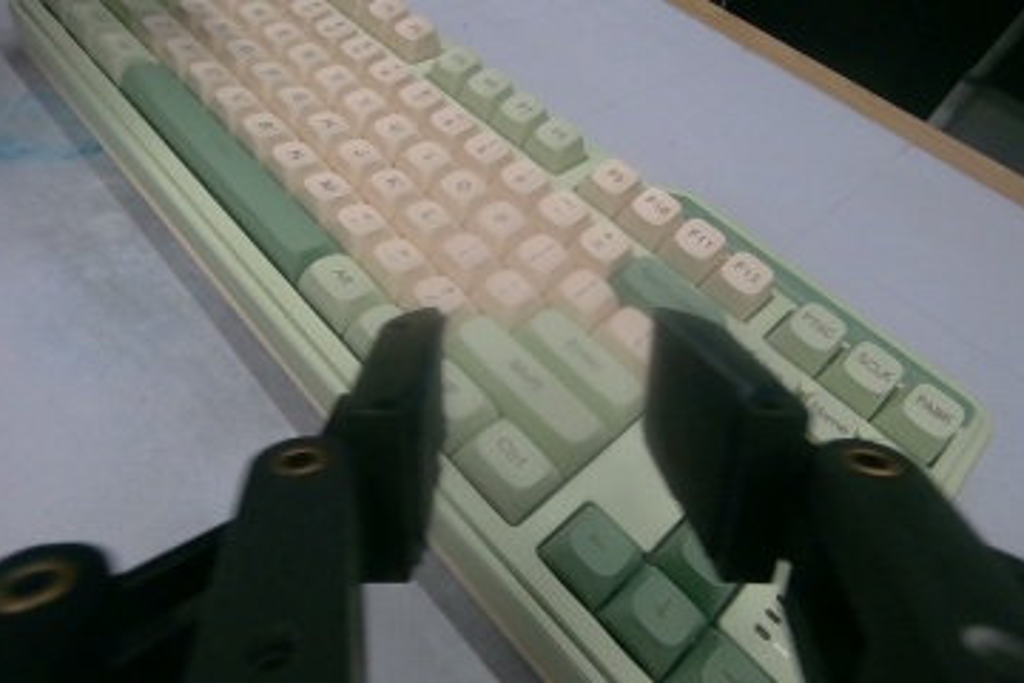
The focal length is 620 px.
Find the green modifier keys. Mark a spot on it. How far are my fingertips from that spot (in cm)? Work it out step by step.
Where the fingertips would meet: at (545, 377), depth: about 11.2 cm
Green modifier keys: at (507, 456), depth: about 15.0 cm
Forward = object depth - fingertip depth = 15.0 - 11.2 = 3.8 cm
Right of the fingertips: about -0.6 cm
Down from the fingertips: about 2.1 cm
Total distance = sqrt(forward^2 + right^2 + down^2) = sqrt(3.8^2 + (-0.6)^2 + 2.1^2) = 4.4 cm
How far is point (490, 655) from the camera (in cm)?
14.8
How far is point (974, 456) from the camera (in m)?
0.18
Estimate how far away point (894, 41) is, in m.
1.41
